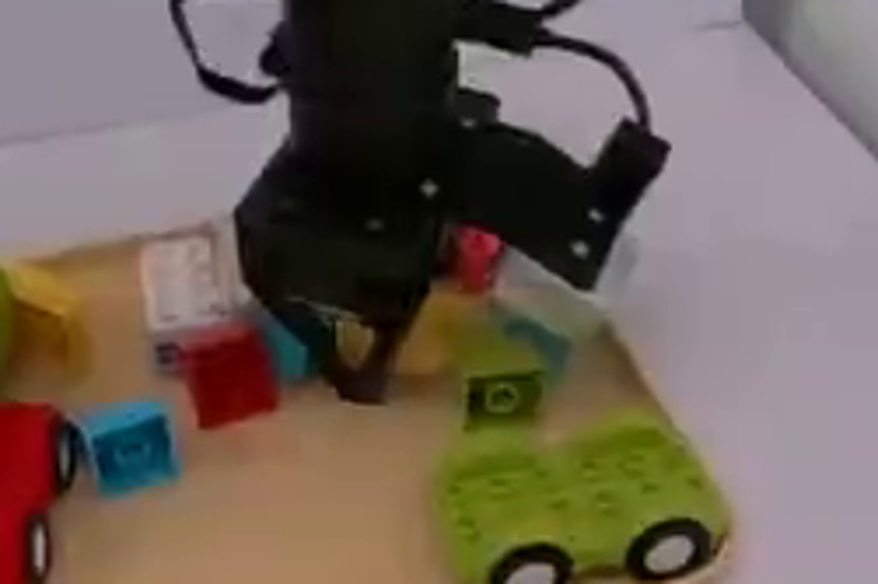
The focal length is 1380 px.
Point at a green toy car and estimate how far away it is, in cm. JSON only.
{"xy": [620, 498], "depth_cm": 46.6}
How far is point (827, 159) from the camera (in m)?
0.67
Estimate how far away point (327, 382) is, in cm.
56.0
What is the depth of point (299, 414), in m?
0.55
